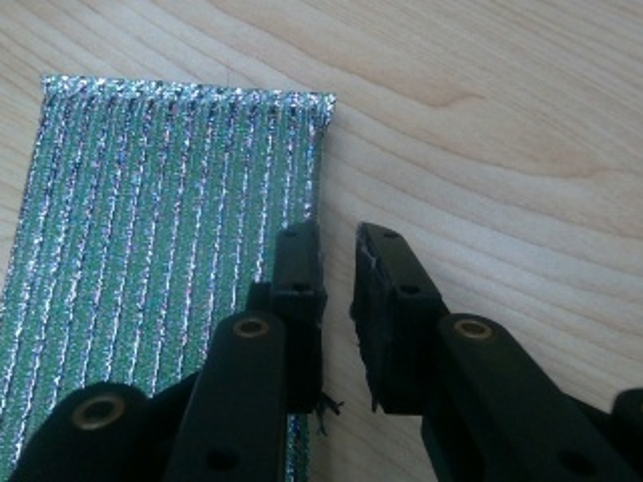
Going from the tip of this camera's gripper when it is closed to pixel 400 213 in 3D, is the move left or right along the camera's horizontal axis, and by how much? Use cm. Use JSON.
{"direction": "right", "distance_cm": 2.4}

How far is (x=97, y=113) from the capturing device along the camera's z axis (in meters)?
0.140

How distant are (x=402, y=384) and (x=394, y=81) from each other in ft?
0.374

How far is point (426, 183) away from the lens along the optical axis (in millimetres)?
148

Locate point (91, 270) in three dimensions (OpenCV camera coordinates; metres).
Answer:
(-0.069, 0.009, 0.127)

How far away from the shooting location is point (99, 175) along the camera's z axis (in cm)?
13.5

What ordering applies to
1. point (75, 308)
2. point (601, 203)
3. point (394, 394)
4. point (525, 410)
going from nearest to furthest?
1. point (525, 410)
2. point (394, 394)
3. point (75, 308)
4. point (601, 203)

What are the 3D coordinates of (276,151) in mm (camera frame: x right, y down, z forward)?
(-15, -29, 142)

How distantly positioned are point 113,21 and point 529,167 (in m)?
0.156

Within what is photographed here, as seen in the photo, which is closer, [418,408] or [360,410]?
[418,408]

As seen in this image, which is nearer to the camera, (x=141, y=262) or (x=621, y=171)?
(x=141, y=262)

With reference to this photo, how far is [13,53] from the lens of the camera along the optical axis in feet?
0.479

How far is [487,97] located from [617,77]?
0.051 m

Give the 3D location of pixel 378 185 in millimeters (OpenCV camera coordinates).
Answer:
(19, -18, 146)

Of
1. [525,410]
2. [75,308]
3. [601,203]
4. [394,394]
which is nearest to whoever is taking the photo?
[525,410]

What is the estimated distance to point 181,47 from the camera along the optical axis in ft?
0.502

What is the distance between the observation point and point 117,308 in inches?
4.92

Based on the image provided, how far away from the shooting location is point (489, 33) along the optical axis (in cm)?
16.6

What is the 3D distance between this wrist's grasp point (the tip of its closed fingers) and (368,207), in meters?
0.039

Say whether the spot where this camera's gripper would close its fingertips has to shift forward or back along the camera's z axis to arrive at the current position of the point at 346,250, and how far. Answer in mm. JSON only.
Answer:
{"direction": "forward", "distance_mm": 27}

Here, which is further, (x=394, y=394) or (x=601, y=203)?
(x=601, y=203)

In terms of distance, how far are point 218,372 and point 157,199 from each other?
0.288ft

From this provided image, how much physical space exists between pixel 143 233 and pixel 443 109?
0.110 metres

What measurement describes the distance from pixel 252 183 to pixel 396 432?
0.087 meters

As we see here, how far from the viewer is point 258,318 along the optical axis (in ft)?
0.249

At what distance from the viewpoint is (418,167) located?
14.9cm

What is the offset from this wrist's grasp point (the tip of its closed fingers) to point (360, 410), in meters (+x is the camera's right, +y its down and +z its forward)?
(0.010, 0.043, 0.015)
